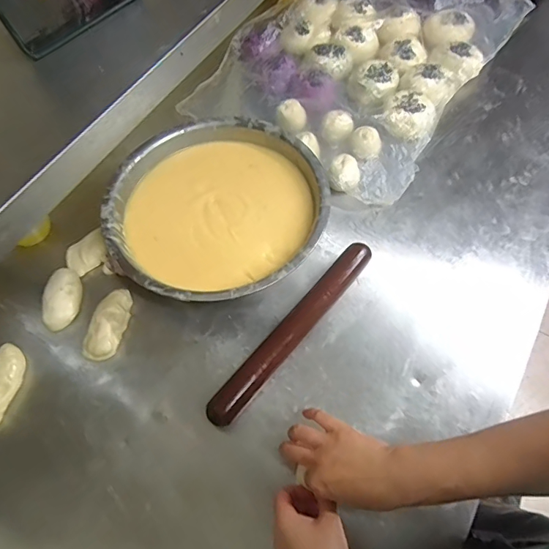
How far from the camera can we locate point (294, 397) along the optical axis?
57.0 centimetres

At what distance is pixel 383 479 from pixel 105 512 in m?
0.336

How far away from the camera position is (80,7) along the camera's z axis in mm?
485

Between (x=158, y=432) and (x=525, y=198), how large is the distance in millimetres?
660

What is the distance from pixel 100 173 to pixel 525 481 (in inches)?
30.11

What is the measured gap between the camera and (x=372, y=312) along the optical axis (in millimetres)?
624

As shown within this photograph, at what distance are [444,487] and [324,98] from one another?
2.157ft

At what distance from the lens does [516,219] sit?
2.224 feet

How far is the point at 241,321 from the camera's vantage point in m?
0.629

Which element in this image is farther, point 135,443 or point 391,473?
point 135,443

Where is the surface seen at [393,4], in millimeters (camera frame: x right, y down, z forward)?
(263, -598, 957)

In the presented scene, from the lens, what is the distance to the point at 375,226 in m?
0.704

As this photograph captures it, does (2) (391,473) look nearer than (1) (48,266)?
Yes

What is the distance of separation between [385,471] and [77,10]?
591 millimetres

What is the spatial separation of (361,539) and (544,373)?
42.76 inches

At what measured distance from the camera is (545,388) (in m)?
1.332

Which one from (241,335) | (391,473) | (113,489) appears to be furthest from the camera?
(241,335)

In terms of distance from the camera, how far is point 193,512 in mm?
520

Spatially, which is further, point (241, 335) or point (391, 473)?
point (241, 335)

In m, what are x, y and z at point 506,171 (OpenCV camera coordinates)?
(0.392, -0.174, 0.730)

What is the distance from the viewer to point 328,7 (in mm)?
927

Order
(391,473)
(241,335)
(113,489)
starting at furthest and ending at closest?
(241,335)
(113,489)
(391,473)

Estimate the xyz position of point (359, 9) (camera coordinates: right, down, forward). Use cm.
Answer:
(18.2, -56.4, 92.2)
